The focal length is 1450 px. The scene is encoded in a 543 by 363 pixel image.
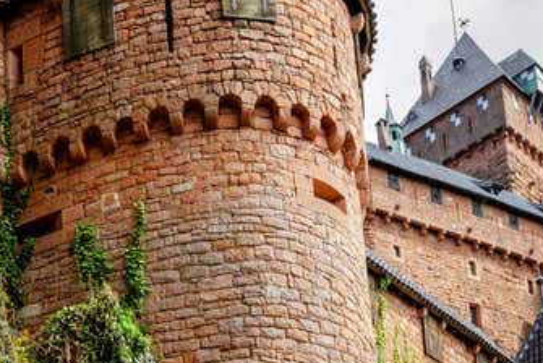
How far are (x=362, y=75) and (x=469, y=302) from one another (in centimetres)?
2418

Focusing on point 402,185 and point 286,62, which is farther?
point 402,185

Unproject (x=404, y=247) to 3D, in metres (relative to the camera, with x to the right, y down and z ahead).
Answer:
(4.03, 1.99, 44.65)

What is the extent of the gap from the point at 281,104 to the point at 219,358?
12.0ft

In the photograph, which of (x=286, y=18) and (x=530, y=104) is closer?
(x=286, y=18)

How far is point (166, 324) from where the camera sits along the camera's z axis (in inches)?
719

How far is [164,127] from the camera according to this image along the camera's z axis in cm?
1943

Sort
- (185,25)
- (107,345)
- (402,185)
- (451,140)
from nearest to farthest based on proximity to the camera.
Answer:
(107,345) < (185,25) < (402,185) < (451,140)

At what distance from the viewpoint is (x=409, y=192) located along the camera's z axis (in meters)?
45.6

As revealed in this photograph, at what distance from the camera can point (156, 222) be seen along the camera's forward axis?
18.9 m

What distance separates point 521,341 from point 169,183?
29586mm

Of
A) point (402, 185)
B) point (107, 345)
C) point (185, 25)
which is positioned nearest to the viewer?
point (107, 345)

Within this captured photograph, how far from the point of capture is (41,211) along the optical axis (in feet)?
64.9

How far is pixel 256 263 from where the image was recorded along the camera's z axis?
18501 millimetres

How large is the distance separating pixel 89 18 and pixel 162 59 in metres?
1.41

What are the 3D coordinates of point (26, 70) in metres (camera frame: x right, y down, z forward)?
(-3.53, -1.60, 20.67)

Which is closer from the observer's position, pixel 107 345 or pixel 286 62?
pixel 107 345

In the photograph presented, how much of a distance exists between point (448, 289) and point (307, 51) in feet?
86.0

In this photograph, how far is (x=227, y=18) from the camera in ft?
64.7

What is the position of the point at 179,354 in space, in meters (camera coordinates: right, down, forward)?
(-1.15, 2.15, 18.05)

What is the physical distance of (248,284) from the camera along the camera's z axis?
18344 millimetres

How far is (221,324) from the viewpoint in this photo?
18.1m

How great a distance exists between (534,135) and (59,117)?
43851 mm
